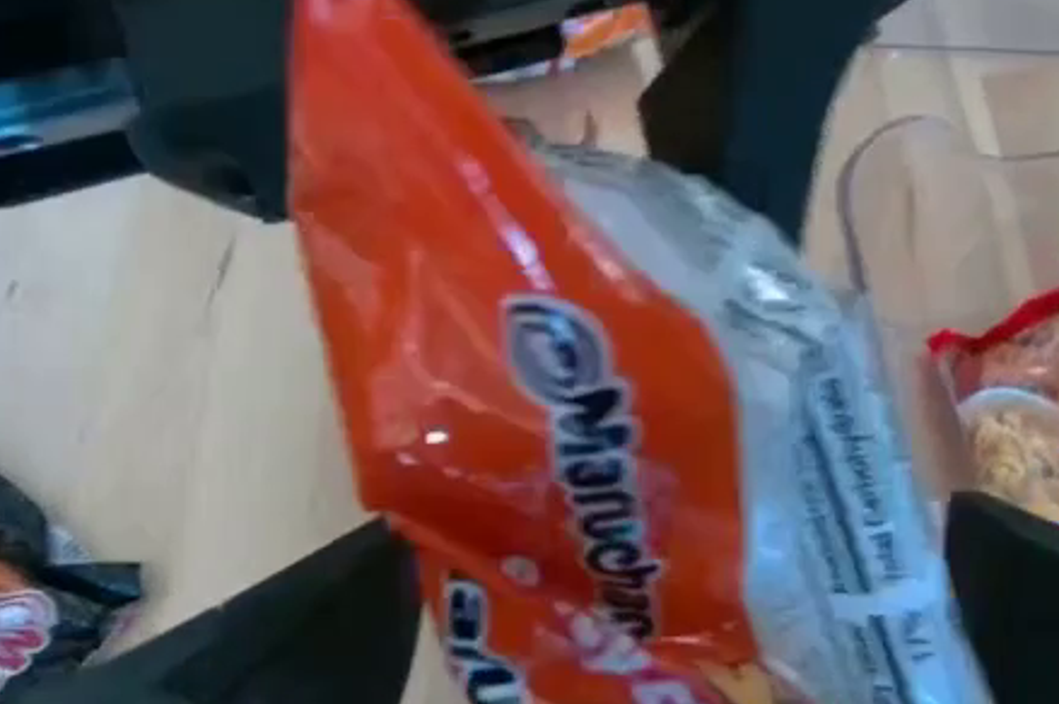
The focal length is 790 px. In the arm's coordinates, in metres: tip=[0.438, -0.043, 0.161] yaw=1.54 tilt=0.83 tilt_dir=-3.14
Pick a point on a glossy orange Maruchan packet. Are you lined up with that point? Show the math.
Glossy orange Maruchan packet: pixel (621, 478)
Spot straight below the gripper: (648, 699)
Gap right in the image ~ -0.007 m
Gap up in the image ~ -0.001 m
Image right, in the arm's axes = (cos(yaw), sin(yaw)) = (cos(1.54), sin(1.54)) = (0.031, 1.000)
Image up, in the arm's axes = (-sin(yaw), cos(yaw)) = (-1.000, 0.031)
Move = gap right * image right + gap up * image up = -0.007 * (0.031, 1.000) + (-0.001) * (-1.000, 0.031) = (0.001, -0.007) m
New position = tip + move = (0.438, -0.043) + (0.001, -0.007) = (0.439, -0.050) m
Length of the move = sqrt(0.001**2 + (-0.007)**2) = 0.007 m
Lined up (within 0.02 m)? 0.007 < 0.02, so yes
